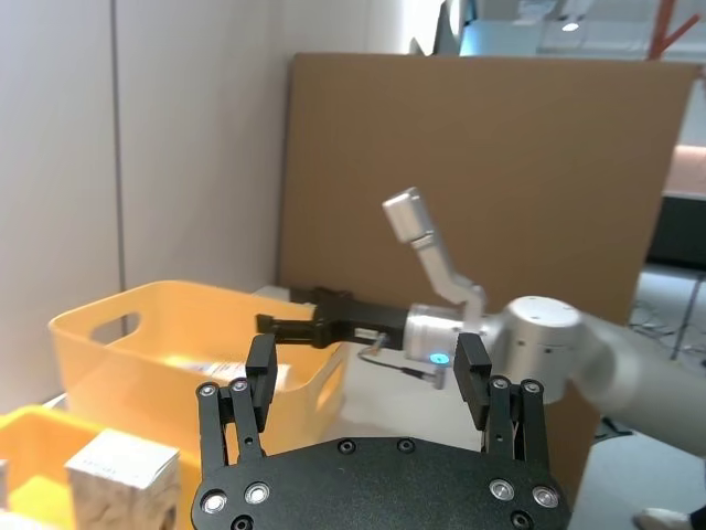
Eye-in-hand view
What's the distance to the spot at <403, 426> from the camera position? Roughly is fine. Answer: Looks like 56 cm.
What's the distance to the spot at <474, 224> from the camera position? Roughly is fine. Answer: Looks like 84 cm.
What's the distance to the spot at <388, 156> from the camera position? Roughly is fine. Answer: Looks like 87 cm.
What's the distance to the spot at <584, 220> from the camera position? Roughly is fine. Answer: Looks like 77 cm.
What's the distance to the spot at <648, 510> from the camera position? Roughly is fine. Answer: Looks like 129 cm.
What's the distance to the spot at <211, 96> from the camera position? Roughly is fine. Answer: Looks like 70 cm.
